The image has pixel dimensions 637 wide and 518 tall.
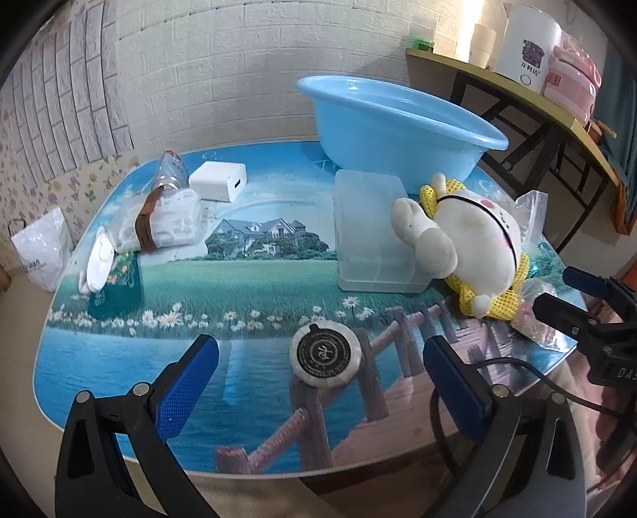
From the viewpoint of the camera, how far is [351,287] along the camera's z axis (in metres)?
0.149

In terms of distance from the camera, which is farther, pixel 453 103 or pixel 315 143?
pixel 453 103

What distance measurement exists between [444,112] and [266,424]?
0.422m

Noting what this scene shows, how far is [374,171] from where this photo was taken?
0.215 meters

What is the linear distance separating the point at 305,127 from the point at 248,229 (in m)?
0.655

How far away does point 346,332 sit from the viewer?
130 millimetres

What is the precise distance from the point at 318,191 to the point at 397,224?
12.5cm

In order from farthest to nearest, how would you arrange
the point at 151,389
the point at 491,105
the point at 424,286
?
the point at 491,105, the point at 424,286, the point at 151,389

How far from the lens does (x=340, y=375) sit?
0.376 ft

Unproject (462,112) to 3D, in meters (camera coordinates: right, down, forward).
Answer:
(0.210, -0.225, 0.261)

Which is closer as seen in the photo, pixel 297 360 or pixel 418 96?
pixel 297 360

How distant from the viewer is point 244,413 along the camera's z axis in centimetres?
10.4

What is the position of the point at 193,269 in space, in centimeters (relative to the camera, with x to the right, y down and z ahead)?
(-9.1, 0.2, 16.0)

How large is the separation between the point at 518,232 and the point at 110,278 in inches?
12.19

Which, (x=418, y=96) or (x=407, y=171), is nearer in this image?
(x=407, y=171)

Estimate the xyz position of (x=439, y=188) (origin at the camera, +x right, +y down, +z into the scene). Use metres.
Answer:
(0.090, -0.058, 0.162)

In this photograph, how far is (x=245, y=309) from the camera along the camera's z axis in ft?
0.472

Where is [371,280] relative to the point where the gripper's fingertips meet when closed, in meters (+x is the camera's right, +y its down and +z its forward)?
(0.031, -0.026, 0.012)

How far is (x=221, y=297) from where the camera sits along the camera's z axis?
147mm

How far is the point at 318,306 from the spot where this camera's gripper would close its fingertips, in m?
0.022

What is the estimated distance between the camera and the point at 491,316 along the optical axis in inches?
5.45

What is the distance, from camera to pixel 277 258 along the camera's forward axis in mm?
172

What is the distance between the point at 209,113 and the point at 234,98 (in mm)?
88

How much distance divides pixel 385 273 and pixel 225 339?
101 millimetres

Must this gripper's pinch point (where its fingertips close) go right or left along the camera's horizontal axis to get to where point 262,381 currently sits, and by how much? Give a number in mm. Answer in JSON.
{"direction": "left", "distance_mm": 30}

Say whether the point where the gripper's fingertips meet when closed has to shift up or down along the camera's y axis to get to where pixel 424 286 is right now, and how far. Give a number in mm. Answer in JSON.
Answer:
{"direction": "up", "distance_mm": 22}

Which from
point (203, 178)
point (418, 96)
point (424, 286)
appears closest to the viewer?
point (424, 286)
